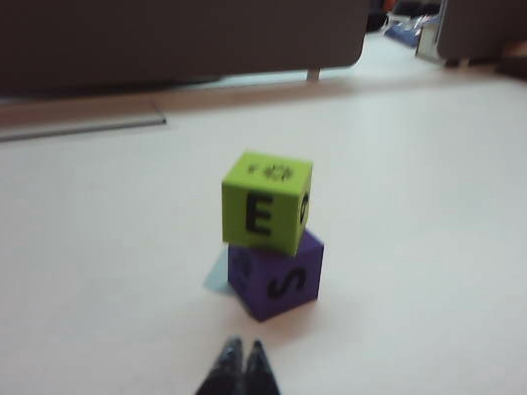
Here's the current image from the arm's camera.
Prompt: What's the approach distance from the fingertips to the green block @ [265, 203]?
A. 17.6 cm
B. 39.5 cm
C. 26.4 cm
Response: A. 17.6 cm

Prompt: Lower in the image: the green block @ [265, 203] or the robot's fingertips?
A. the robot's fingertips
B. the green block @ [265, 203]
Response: A. the robot's fingertips

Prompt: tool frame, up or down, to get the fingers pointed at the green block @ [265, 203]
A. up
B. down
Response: B. down

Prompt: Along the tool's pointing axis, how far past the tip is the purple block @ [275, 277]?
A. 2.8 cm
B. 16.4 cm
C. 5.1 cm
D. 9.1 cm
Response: B. 16.4 cm

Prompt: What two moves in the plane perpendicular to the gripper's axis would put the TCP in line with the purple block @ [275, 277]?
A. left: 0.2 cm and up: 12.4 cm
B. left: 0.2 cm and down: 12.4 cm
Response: B. left: 0.2 cm and down: 12.4 cm

